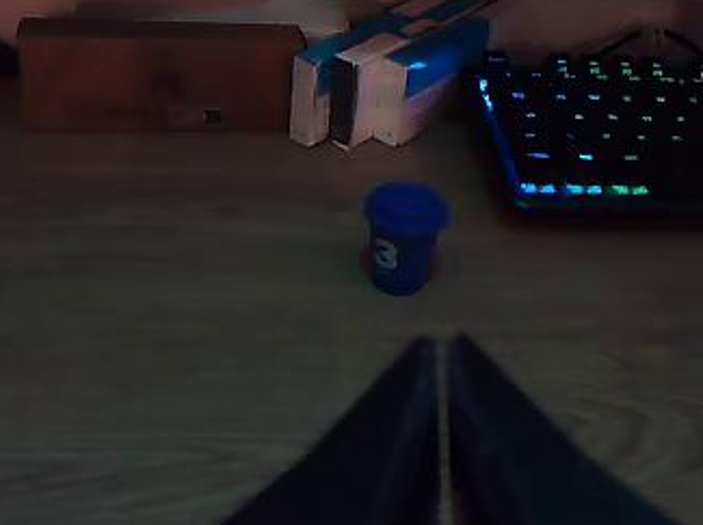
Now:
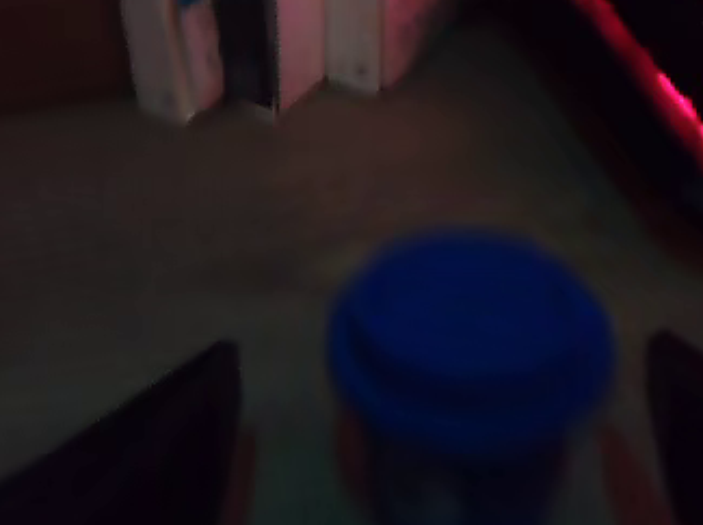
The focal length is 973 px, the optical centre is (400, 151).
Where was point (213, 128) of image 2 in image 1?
[321, 150]
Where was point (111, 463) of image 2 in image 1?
on the gripper
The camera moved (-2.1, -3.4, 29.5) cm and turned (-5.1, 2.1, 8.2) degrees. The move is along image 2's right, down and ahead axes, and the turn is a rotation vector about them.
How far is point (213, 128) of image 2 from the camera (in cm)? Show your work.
In image 1: (321, 150)
Lens distortion: small
Corrected for the turn = (321, 150) rotated by (5.1, -2.1, -8.2) degrees = (279, 77)
Shift in x = 279 − 213 = 66 px
Pixels from centre = 279 − 400 = -121 px
Depth = (focal length × move right − pixels from centre × move ahead) ÷ shift = (973 × (-2.1) − (-121) × 29.5) ÷ 66 = (-2043.3 − (-3569.5)) ÷ 66 = 1526.2 ÷ 66 = 23.1 cm
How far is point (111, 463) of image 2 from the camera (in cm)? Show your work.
In image 1: it moves with the camera, so can't triangulate
Estimated depth ≈ 9.3 cm
